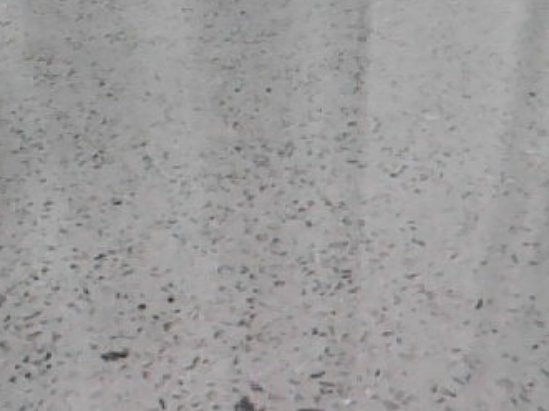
The photo places the surface at column 352, row 217 at a depth of 9.1 inches.
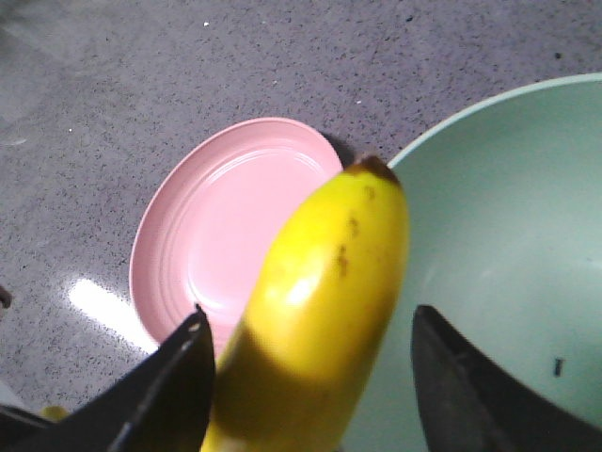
The photo places the surface at column 319, row 165 at a depth of 13.6 inches.
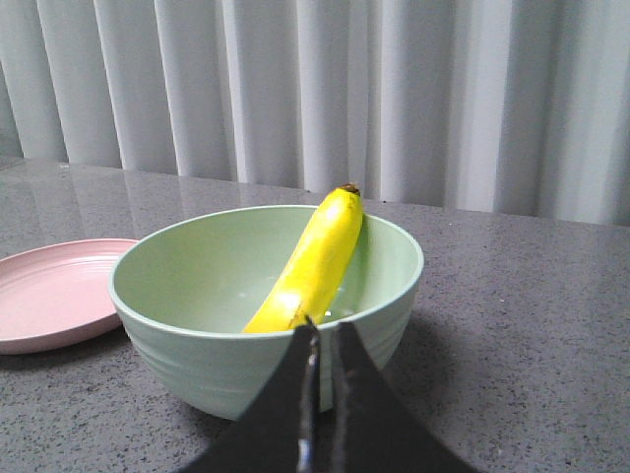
The photo places the surface at column 384, row 42 at a depth of 26.4 inches.
